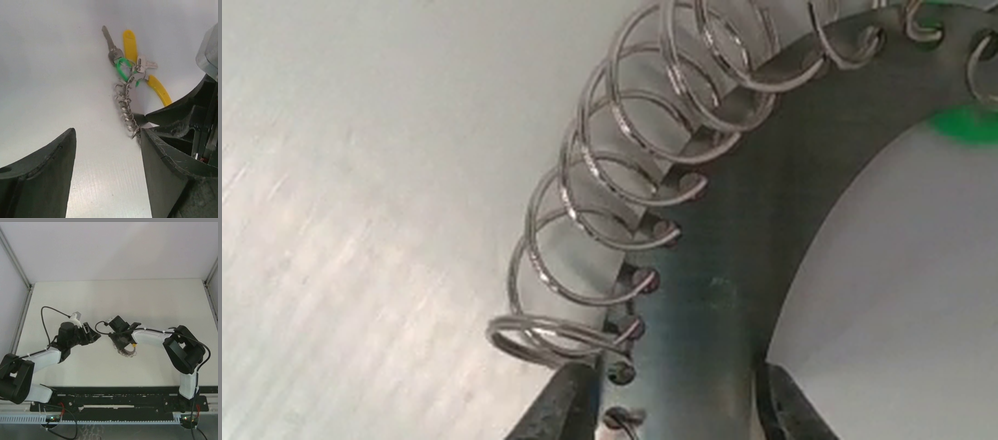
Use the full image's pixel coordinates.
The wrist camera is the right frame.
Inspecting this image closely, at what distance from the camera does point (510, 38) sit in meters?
0.135

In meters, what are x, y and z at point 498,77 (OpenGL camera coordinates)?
(-0.016, 0.020, -0.137)

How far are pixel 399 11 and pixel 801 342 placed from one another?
7.6cm

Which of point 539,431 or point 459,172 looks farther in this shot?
point 459,172

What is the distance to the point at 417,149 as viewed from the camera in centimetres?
14.2

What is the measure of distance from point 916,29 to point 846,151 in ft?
0.062

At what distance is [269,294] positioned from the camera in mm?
151

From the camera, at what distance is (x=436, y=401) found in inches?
6.11

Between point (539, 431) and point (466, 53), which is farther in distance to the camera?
point (466, 53)

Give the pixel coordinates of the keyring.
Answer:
[778, 145]

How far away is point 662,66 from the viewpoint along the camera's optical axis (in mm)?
133

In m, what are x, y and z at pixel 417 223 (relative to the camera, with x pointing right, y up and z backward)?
(-0.029, -0.001, -0.145)

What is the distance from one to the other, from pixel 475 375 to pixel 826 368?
0.185 feet

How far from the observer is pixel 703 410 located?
0.147m

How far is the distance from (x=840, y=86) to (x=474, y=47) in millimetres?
52

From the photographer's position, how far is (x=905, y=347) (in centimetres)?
14.3

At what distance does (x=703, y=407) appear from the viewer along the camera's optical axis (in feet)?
0.482
